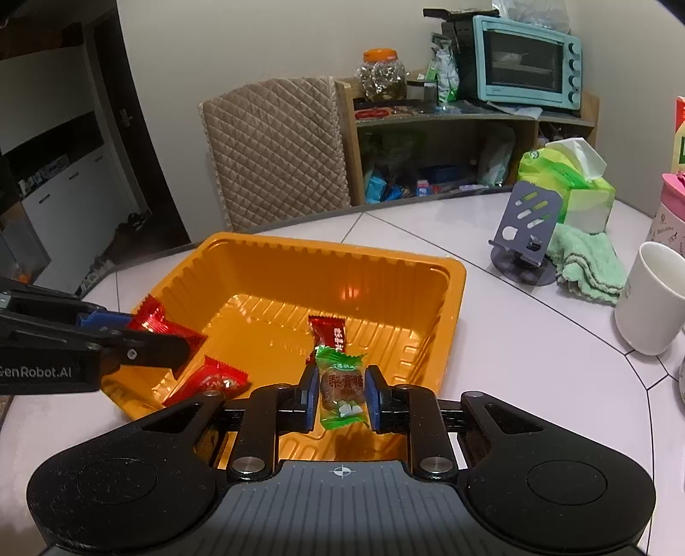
[request] I'd like to know which is nearer the camera: the point at [264, 110] or the green candy at [342, 385].
[reply] I'd say the green candy at [342, 385].
[request] Give the depth of the point at [138, 155] relative to the camera.
[reply] It's about 232.6 cm away.
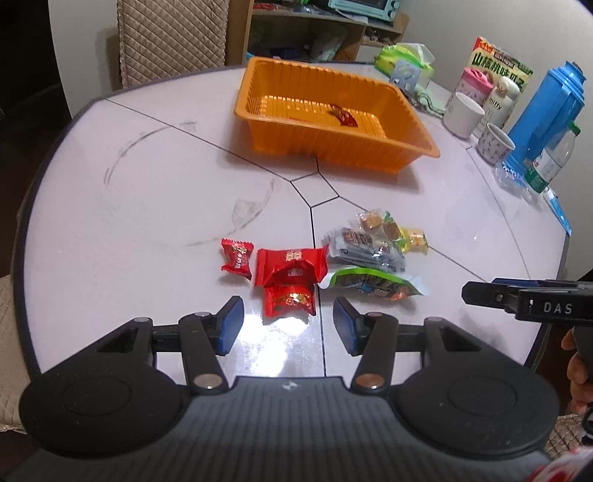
[request] I'd like to know which is nearer the camera: the orange plastic tray at [403, 148] or the green-edged pouch at [374, 283].
[reply] I'd say the green-edged pouch.
[request] Give the depth of the small red candy at [236, 259] relative to the camera.
[reply] It's about 23.8 cm away.
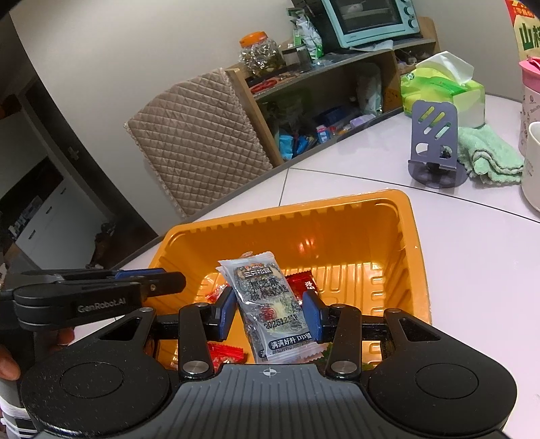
[request] I'd like to know which is nearer the camera: the grey-white snack packet at [270, 304] or the point at [134, 73].
[reply] I'd say the grey-white snack packet at [270, 304].
[request] Give the depth of the point at [250, 266] relative to the camera.
[reply] It's about 15.6 cm away.
